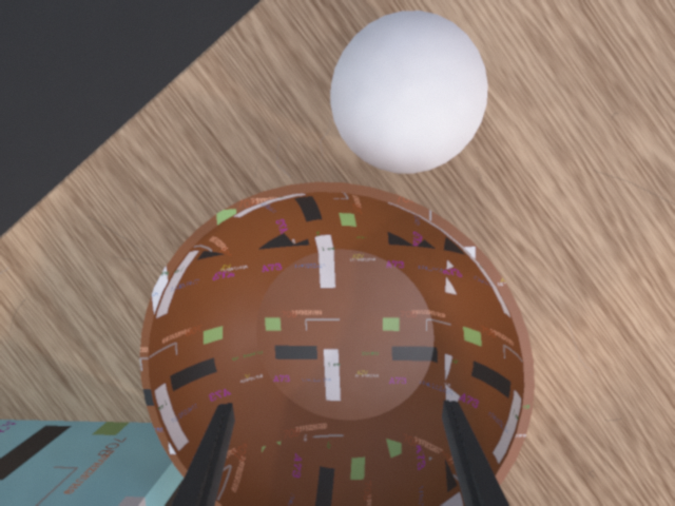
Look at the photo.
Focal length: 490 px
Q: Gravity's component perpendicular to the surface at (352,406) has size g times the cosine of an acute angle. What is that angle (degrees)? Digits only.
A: 0
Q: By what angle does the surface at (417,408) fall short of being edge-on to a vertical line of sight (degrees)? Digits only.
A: 48
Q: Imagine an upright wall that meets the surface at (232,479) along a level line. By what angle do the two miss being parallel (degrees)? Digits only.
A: 16
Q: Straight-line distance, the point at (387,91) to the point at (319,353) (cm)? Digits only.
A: 14.6
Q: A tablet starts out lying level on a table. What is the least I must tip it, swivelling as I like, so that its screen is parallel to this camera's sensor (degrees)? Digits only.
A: 13
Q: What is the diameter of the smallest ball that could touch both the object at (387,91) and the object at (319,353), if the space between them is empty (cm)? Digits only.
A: 1.2
